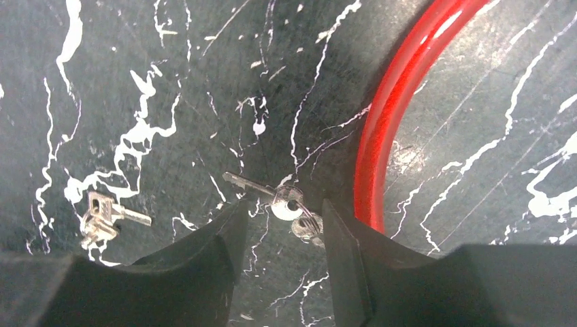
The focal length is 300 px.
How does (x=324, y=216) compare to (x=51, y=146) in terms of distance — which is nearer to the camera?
(x=324, y=216)

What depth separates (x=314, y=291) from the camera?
0.19 metres

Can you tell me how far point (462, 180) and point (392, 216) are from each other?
0.04 meters

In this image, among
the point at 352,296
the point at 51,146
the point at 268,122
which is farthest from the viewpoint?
the point at 51,146

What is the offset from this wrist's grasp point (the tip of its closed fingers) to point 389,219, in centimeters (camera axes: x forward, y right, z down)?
(0.1, 5.9, 0.9)

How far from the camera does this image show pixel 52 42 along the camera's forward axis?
0.441 ft

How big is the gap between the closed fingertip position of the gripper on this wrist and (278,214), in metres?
0.01

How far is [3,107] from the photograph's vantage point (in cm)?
15.8

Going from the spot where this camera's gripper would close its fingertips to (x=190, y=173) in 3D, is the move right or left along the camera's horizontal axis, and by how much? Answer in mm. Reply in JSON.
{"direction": "left", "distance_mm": 45}

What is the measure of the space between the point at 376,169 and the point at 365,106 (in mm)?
27

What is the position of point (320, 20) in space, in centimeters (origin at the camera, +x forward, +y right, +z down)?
(11.1, 1.2, -5.5)

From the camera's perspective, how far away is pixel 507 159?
124 mm

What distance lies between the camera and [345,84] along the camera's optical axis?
0.12 m

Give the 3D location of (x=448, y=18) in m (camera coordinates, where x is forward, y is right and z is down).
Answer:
(0.097, 0.053, -0.049)

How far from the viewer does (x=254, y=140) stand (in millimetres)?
141

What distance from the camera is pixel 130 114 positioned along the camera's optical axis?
5.76 inches

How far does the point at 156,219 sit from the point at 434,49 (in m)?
0.17

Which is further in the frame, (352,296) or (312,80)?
(312,80)

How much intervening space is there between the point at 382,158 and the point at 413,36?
4.8cm

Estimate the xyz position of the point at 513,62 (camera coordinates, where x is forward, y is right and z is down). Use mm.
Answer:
(106, 82, -38)

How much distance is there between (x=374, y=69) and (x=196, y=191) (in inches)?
4.35

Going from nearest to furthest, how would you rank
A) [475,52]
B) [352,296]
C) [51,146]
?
[352,296]
[475,52]
[51,146]

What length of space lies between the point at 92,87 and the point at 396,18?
14.0 cm

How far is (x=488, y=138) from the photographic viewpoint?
122 millimetres

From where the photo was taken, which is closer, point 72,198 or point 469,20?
point 469,20

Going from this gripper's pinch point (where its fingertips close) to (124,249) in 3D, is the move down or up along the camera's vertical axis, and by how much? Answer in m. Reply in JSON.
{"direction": "down", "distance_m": 0.039}

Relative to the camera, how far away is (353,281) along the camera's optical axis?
0.08m
